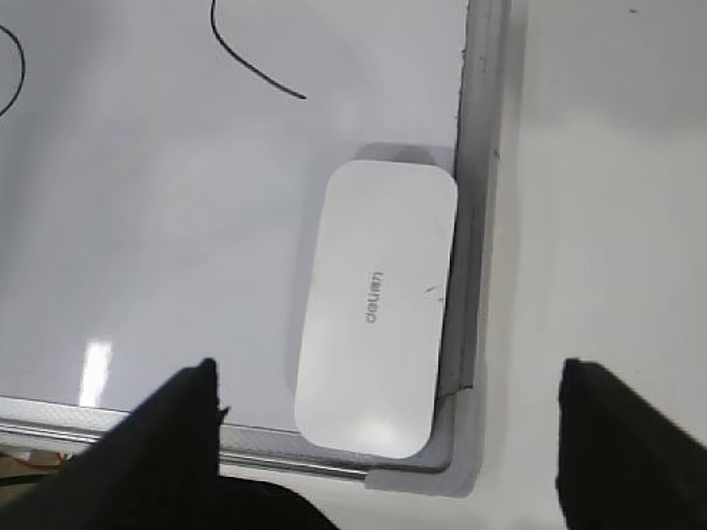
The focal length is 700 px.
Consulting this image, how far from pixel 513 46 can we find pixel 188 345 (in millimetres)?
227

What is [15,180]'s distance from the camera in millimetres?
407

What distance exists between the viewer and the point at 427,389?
1.006ft

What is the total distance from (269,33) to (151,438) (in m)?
0.328

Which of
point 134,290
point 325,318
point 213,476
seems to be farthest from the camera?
point 134,290

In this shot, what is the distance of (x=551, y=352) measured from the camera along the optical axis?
334mm

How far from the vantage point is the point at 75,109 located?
40.6 cm

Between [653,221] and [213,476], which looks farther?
[653,221]

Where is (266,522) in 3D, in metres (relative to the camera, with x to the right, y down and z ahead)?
(-0.046, 0.138, 0.382)

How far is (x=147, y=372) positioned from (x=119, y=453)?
11.41 inches

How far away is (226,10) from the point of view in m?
0.395

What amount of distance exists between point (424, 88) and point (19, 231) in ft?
0.770

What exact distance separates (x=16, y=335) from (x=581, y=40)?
334 mm

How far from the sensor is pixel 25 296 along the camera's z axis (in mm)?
393

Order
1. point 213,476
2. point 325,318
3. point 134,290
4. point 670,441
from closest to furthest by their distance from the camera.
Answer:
point 670,441 < point 213,476 < point 325,318 < point 134,290

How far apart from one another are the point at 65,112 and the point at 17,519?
370 mm

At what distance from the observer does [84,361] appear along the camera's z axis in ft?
1.240

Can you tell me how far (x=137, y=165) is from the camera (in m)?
0.391

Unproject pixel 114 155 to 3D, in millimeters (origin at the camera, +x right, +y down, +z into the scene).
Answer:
(-131, -60, 395)

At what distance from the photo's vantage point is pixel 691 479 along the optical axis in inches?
3.14

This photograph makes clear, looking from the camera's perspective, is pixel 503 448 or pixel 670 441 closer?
pixel 670 441

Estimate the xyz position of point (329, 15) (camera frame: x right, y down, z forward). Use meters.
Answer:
(-0.013, -0.134, 0.381)

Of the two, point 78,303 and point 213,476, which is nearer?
point 213,476
